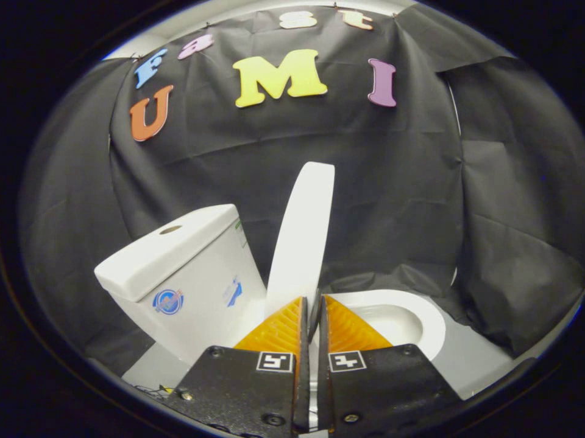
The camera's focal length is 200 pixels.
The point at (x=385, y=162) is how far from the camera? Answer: 81.0 cm
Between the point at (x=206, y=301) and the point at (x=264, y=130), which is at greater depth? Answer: The point at (x=264, y=130)
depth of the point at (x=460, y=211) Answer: 68.9 cm
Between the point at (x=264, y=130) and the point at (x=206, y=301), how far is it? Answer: 77.5 cm
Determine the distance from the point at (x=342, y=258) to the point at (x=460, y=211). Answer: 71.4 cm
